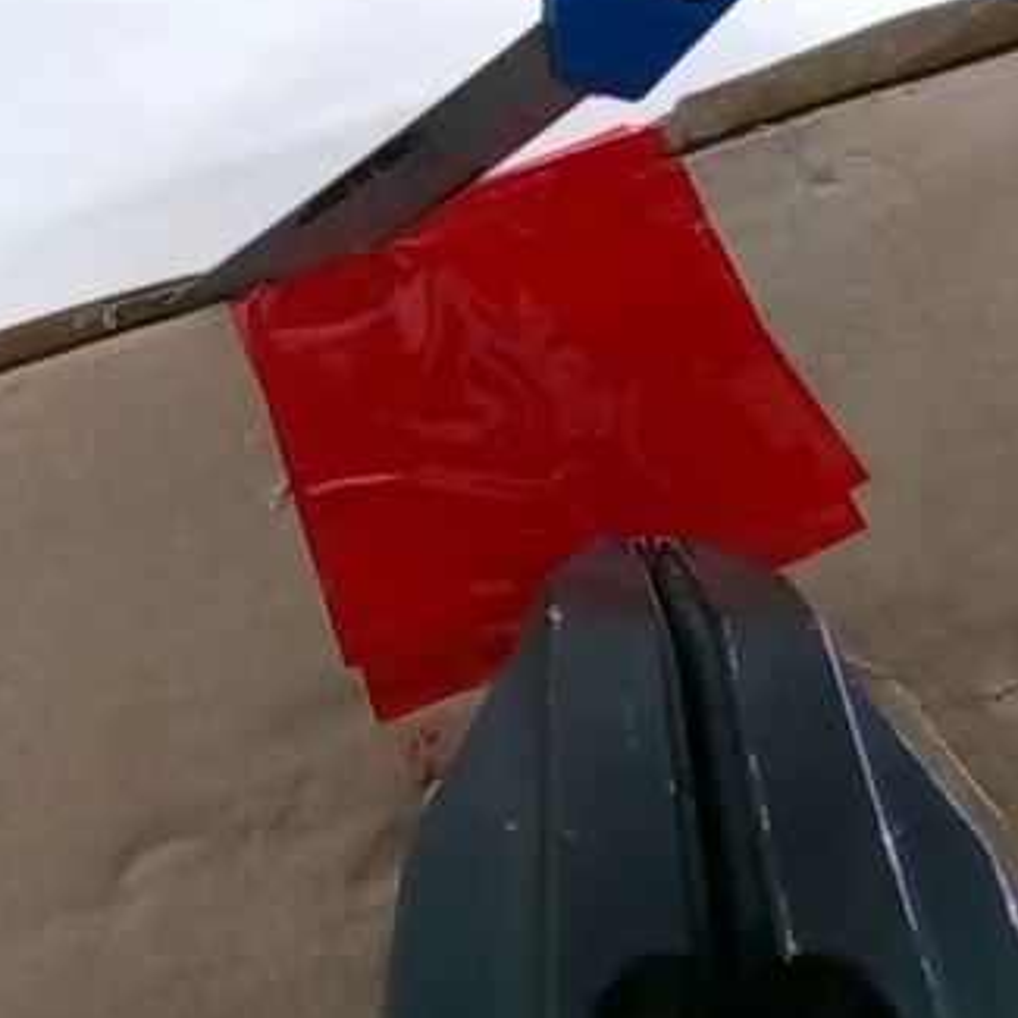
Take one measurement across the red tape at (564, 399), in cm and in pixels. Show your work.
Physical size ≈ 5.0 cm
Edge pixels: (298, 504), (762, 323)
Size in pixels = √((762 − 298)² + (504 − 323)²) = 498 px
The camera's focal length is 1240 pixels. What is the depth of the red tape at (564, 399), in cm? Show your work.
Distance = focal length × physical size / size in pixels = 1240 × 5.0 / 498 = 12.4 cm
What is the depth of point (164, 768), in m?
0.102
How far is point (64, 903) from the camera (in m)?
0.097
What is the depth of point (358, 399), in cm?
12.1
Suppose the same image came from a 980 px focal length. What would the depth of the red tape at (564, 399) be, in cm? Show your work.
Distance = focal length × physical size / size in pixels = 980 × 5.0 / 498 = 9.8 cm
